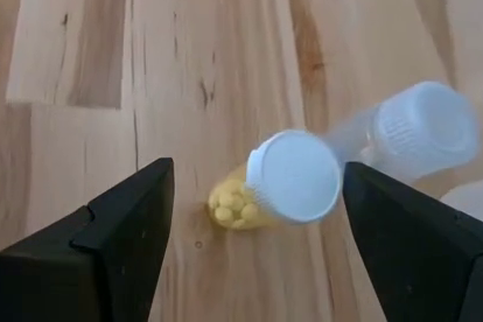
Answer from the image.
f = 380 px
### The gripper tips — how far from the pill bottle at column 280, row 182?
0.5 cm

